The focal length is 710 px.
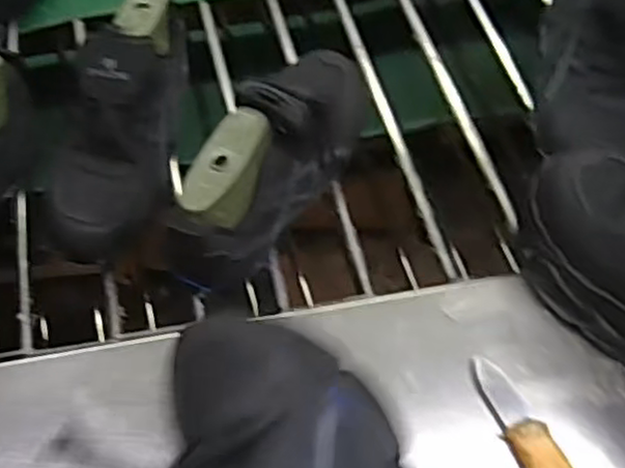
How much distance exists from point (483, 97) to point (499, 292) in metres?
0.244

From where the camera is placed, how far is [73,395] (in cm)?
47.8

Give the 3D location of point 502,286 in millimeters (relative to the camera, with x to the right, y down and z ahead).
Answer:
(141, 43, 591)

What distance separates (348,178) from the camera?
1090mm

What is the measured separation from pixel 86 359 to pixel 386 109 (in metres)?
0.392

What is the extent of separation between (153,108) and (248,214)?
0.453ft

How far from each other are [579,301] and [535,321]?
3.4 cm

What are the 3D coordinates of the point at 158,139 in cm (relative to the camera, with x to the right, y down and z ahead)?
(-13.7, -8.2, 61.5)

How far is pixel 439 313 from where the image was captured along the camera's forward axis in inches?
22.39

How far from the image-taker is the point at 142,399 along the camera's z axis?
1.628 feet

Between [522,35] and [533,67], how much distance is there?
4.2 centimetres

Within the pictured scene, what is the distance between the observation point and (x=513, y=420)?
0.513 metres

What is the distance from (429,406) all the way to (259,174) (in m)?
0.213

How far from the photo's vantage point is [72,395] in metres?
0.478

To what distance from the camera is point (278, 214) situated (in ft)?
1.907

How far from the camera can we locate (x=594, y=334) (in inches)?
22.12

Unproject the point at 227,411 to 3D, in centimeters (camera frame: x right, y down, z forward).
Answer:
(-4.6, 9.4, 36.9)

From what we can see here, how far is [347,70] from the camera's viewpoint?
66.5cm
